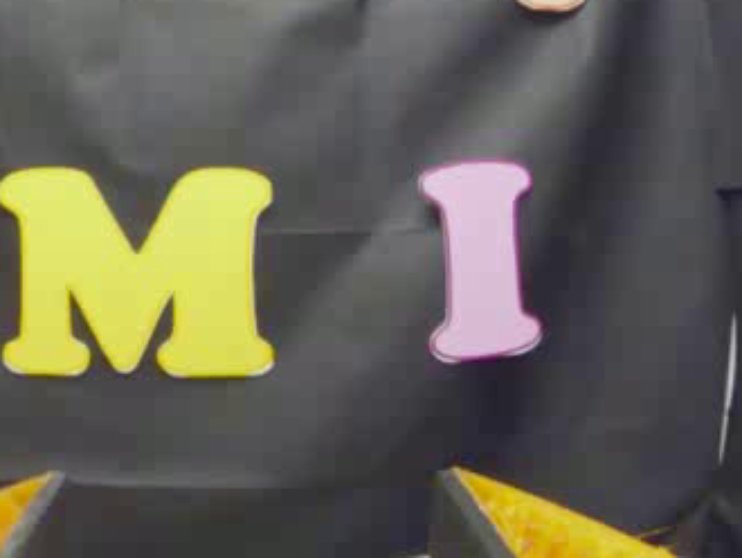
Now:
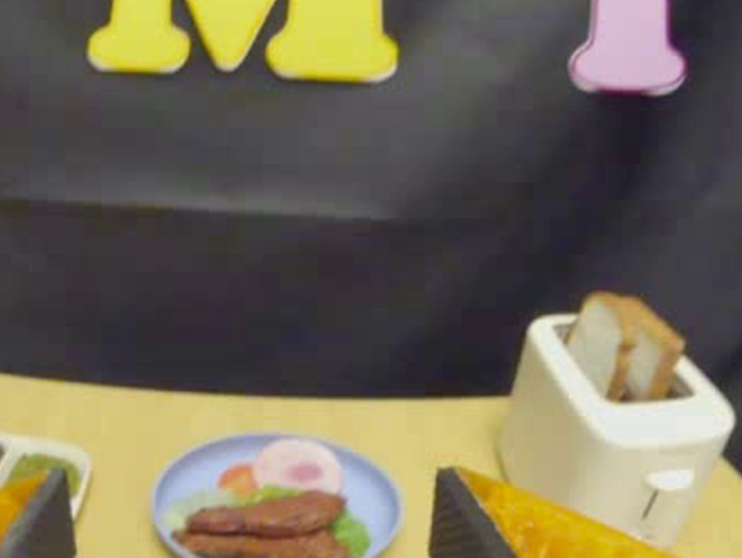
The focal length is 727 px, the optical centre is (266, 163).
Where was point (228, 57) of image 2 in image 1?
[124, 362]
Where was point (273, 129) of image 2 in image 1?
[168, 418]
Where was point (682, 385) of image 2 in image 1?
out of view
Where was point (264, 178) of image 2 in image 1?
[164, 461]
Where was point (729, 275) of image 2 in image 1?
[623, 484]
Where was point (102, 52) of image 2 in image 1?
[15, 359]
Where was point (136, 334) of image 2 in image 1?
out of view
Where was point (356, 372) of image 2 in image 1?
out of view
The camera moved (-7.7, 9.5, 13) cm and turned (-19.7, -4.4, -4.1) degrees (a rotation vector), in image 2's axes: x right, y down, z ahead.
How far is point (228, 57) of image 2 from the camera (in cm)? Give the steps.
Same point in image 1: (124, 362)
Lens distortion: too large to triangulate
Estimated depth ≈ 78.7 cm
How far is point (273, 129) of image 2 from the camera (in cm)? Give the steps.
Same point in image 1: (168, 418)
Lens distortion: too large to triangulate
Estimated depth ≈ 79.7 cm
